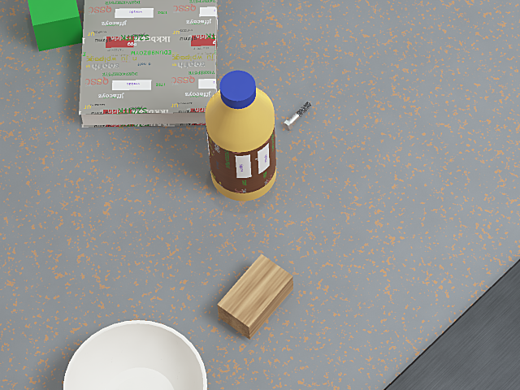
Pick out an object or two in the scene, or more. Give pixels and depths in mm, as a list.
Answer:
- bolt (296,116): 1634 mm

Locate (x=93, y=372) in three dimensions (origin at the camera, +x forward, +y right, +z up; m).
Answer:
(1.510, -0.141, -0.150)

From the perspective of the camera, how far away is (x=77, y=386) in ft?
4.908

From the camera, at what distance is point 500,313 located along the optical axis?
153.1 centimetres

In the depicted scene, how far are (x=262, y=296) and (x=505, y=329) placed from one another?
209mm

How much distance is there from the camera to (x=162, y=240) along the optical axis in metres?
1.586

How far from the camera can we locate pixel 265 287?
1.532m

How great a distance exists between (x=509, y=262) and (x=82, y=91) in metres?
0.416

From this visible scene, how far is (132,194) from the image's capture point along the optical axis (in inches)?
63.32

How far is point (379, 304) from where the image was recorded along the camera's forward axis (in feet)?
5.087

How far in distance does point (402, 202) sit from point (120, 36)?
306 mm

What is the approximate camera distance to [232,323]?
1.536 metres

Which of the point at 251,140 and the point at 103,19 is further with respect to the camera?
the point at 103,19

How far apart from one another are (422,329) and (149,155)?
298 mm

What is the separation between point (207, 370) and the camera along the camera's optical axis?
1.526 meters

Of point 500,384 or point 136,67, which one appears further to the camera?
point 136,67

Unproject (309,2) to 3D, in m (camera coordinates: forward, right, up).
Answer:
(1.702, 0.047, 0.183)
